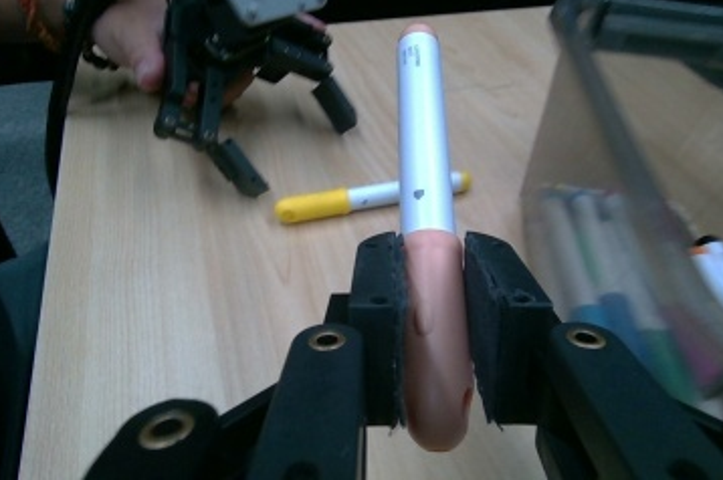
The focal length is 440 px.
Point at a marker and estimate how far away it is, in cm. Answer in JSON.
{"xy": [439, 368], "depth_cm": 8.8}
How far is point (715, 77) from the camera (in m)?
0.267
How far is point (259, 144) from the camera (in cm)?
33.3
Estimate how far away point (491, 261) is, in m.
0.089
